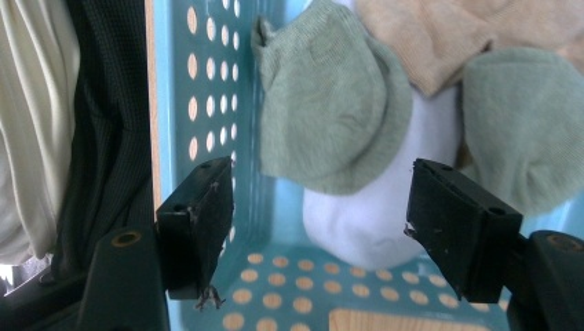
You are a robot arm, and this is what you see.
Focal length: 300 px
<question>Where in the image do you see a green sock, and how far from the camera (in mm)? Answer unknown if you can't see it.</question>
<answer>(331, 104), 148 mm</answer>
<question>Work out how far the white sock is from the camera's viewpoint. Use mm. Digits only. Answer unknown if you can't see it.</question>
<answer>162</answer>
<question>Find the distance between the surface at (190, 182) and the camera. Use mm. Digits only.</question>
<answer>89</answer>
